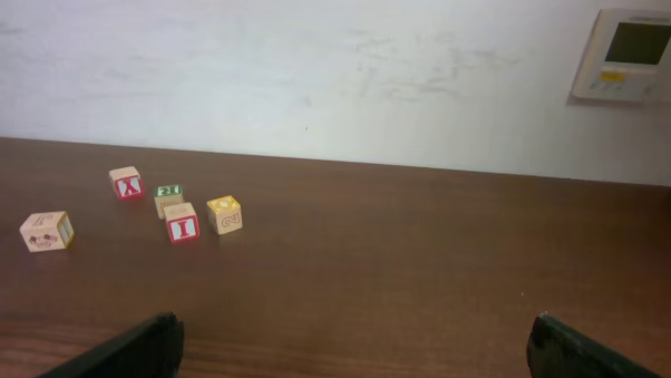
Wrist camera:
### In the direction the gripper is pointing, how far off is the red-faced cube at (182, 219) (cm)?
The red-faced cube at (182, 219): 27.5 cm.

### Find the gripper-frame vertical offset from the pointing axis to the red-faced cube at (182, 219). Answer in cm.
It's 11.1 cm down in the gripper's frame.

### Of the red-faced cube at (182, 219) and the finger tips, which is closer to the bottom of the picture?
The finger tips are closer to the bottom edge than the red-faced cube at (182, 219).

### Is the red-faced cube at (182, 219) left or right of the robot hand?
I'm going with left.

